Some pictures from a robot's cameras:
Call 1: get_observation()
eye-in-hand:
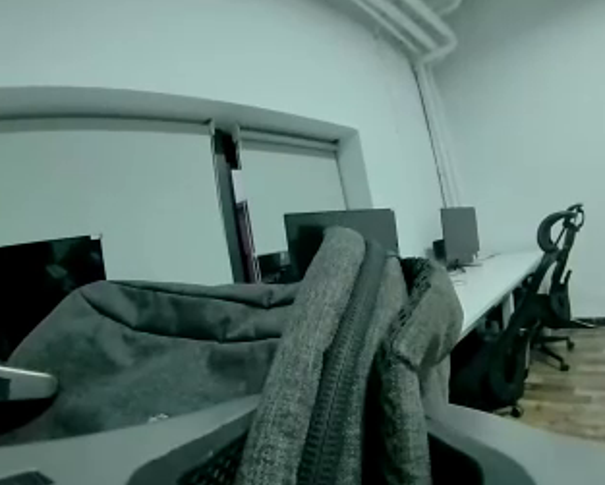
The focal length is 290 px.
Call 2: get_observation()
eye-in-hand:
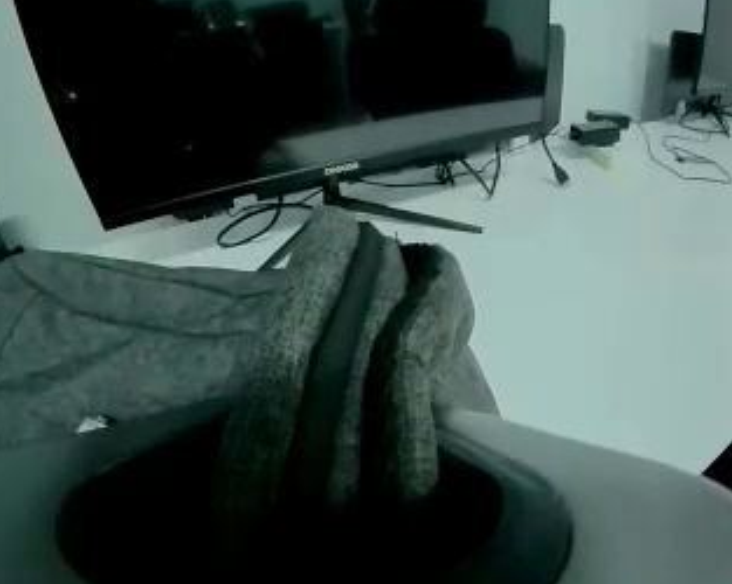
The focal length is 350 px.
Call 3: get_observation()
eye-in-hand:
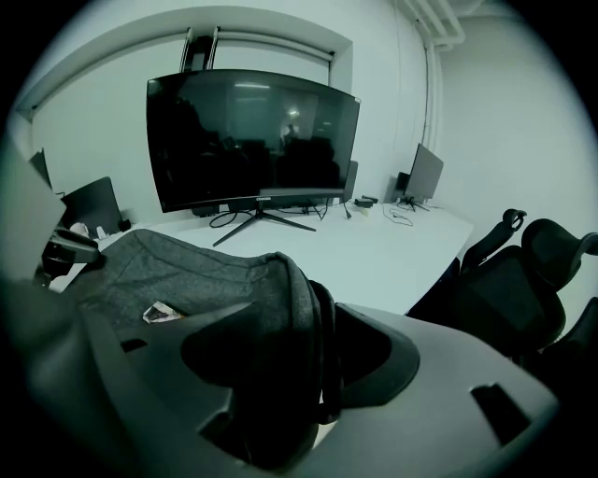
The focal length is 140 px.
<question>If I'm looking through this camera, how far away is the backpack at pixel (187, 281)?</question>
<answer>18.5 cm.</answer>
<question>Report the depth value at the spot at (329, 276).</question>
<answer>30.7 cm.</answer>
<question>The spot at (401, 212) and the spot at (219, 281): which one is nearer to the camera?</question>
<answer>The spot at (219, 281).</answer>
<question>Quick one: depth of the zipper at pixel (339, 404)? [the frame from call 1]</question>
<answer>7.2 cm.</answer>
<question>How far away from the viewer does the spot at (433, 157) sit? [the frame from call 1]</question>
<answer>236.6 cm.</answer>
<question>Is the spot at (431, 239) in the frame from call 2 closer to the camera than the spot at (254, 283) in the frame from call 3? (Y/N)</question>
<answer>N.</answer>
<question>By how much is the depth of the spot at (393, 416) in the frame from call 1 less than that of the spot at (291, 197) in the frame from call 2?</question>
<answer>50.0 cm.</answer>
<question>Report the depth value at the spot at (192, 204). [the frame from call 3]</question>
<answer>34.1 cm.</answer>
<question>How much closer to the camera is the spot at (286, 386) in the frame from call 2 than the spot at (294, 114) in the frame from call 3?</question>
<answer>23.3 cm.</answer>
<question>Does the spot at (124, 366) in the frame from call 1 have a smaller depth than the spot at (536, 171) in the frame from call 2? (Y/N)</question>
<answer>Y.</answer>
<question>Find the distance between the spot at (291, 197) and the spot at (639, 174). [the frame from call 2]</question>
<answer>62.0 cm.</answer>
